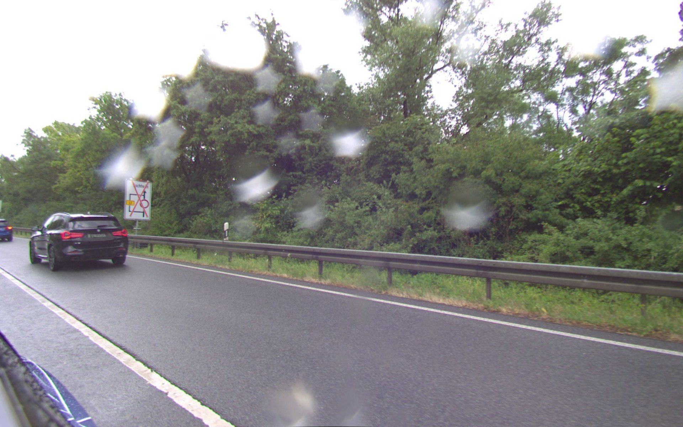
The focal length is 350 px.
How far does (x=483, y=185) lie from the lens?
28.2 feet

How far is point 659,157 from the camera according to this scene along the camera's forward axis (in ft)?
22.2

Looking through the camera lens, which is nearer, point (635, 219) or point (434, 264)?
point (434, 264)

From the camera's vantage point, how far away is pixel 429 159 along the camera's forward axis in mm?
11161

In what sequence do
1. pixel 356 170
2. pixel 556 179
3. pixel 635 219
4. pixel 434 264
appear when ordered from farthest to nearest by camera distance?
pixel 356 170 → pixel 556 179 → pixel 635 219 → pixel 434 264

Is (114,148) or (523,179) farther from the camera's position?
(114,148)

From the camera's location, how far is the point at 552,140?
16.7 metres

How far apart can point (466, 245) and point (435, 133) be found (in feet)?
15.0

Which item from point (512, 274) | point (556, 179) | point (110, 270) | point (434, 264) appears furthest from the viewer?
point (110, 270)

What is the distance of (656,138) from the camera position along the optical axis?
6.90 meters

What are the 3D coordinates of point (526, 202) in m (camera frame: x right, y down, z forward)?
(4.21, -0.21, 7.84)

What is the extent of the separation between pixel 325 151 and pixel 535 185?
10.9 meters

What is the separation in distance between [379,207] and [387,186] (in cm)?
215

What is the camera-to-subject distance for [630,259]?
661 cm

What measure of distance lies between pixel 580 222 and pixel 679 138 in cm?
224

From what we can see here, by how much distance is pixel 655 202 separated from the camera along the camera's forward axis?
710 cm

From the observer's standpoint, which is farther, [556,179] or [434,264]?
[556,179]

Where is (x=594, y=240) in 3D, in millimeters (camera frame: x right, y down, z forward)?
(5132, 540, 7048)

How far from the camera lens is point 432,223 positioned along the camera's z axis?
8.97 m

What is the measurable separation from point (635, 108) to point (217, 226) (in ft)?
49.4

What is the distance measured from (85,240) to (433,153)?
32.5ft

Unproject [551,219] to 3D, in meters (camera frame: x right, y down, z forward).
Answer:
(4.92, 0.17, 8.10)

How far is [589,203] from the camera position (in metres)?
8.45
